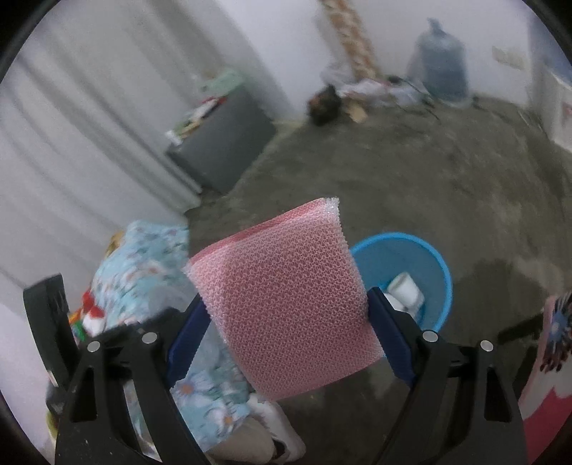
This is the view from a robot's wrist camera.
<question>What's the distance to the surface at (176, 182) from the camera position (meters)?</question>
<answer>1.152 m or so.</answer>
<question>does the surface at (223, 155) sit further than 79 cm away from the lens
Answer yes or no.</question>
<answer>yes</answer>
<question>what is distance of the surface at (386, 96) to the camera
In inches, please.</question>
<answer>35.5 in or so.</answer>
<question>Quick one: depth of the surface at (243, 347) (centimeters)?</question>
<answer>Estimated at 9.7 cm.</answer>
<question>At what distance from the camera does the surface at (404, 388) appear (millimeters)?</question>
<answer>Maybe 423 mm.</answer>
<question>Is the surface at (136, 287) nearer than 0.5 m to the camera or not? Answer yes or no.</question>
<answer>yes</answer>
